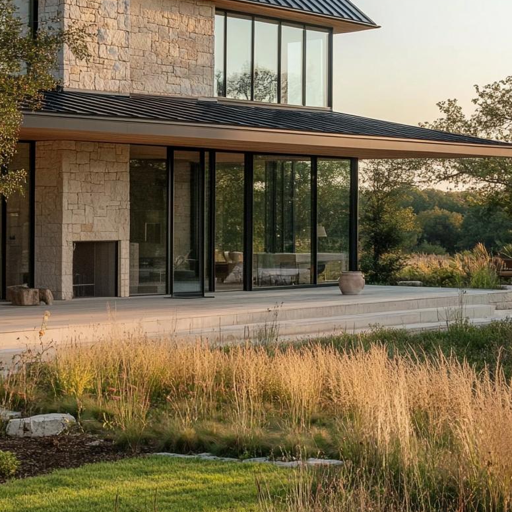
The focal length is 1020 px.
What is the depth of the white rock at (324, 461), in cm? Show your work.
Edge pixels: (307, 462), (343, 462)
Physical span ≈ 24.2 cm
Span in the image = 343 - 307 = 36 px
Distance from the camera = focal length * physical span / span in the image = 1020 * 24.2 / 36 = 685.7 cm
